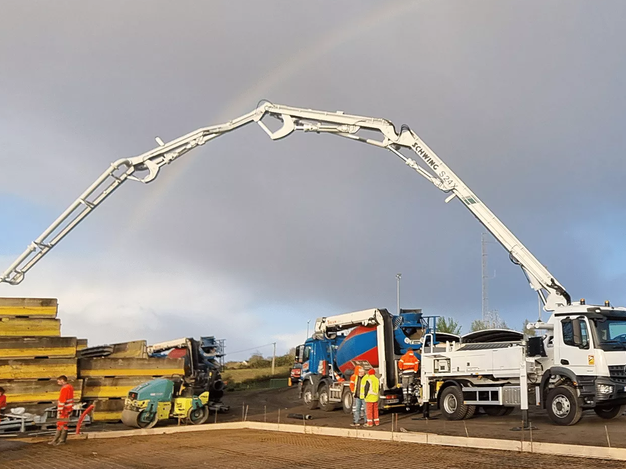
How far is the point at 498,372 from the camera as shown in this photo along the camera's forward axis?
17857 millimetres

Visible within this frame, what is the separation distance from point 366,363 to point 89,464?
12410 mm

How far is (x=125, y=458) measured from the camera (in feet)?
40.1

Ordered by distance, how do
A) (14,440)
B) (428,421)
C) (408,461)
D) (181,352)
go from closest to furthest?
(408,461)
(14,440)
(428,421)
(181,352)

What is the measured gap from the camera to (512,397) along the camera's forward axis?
17.4 metres

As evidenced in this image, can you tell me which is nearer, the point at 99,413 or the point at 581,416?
the point at 581,416

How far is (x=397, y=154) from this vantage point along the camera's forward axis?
790 inches

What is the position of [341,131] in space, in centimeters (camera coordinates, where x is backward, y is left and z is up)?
(-1986, -86, 313)

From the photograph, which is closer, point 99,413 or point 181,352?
point 99,413

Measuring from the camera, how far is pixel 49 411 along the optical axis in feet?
62.0

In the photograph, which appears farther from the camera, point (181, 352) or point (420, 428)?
point (181, 352)

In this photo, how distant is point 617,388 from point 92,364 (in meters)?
15.3

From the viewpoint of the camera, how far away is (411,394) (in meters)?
20.9

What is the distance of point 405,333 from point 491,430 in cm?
717

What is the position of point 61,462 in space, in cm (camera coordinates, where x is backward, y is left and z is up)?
(-1166, 449, -409)

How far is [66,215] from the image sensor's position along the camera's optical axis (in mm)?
18359

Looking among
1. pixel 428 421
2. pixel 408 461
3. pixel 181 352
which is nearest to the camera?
pixel 408 461

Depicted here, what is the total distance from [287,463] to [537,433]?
6.87 meters

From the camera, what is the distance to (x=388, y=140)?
786 inches

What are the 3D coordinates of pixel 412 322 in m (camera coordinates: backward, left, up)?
(-23.00, -3.51, -3.09)

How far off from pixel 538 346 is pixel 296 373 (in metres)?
13.9

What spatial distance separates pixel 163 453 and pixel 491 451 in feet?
20.6

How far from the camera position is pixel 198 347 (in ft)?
82.4
